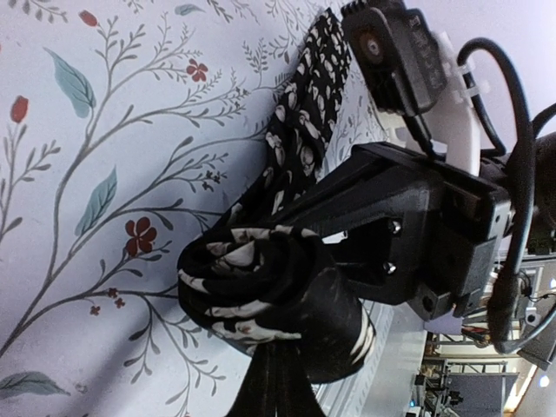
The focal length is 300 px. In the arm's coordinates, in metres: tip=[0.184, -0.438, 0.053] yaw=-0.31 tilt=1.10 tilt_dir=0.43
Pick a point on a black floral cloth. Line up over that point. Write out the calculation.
Black floral cloth: pixel (261, 282)
Spot straight below the gripper: (276, 354)
Error right in the image ≈ -0.016 m
Error up in the image ≈ 0.026 m
Image right, in the arm's axes = (cos(yaw), sin(yaw)) = (cos(-0.31), sin(-0.31)) = (0.952, -0.305)
Image up, in the arm's axes = (-sin(yaw), cos(yaw)) = (0.305, 0.952)
Move = error right * image right + error up * image up = -0.016 * (0.952, -0.305) + 0.026 * (0.305, 0.952) = (-0.007, 0.030) m
Goal = tip + move = (0.184, -0.438) + (-0.007, 0.030) = (0.177, -0.408) m
Distance to move = sqrt((-0.007)^2 + 0.030^2) = 0.031 m
Lined up before moving (within 0.02 m)? 0.031 >= 0.02, so no
